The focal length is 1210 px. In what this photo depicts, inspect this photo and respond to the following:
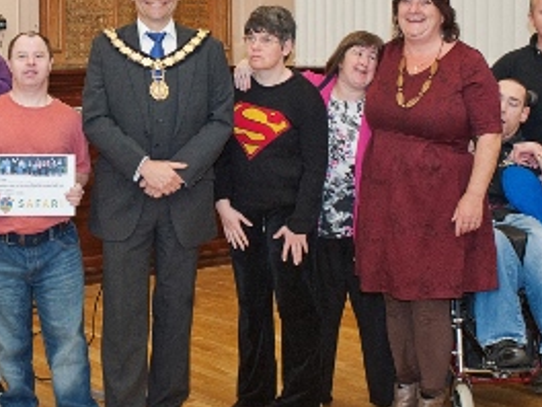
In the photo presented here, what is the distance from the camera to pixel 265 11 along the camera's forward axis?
3900 millimetres

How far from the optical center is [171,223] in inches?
147

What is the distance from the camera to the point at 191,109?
3.71 m

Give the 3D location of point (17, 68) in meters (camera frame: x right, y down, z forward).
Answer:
(-0.78, -0.41, 3.66)

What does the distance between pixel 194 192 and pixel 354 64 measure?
774mm

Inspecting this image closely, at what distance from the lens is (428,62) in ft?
12.8

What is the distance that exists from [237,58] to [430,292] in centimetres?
522

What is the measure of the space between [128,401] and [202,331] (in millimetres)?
1835

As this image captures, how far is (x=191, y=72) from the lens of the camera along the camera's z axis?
3716 mm

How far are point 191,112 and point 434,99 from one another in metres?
0.76

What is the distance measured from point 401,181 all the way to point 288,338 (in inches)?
26.4

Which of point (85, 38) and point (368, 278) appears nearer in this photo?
point (368, 278)

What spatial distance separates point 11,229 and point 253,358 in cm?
100

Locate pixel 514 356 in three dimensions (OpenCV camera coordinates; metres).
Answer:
(0.78, 0.49, 4.04)

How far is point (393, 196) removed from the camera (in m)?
3.89

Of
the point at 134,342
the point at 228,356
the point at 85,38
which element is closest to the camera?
the point at 134,342

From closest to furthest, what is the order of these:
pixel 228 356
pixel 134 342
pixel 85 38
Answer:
pixel 134 342 < pixel 228 356 < pixel 85 38

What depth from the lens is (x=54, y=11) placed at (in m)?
7.80

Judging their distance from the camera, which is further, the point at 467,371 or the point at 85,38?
the point at 85,38

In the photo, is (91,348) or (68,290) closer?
(68,290)

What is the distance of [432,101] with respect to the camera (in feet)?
12.5

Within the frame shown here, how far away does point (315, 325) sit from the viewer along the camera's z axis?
410cm

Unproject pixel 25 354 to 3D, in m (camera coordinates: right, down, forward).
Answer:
(-0.80, 0.49, 3.91)
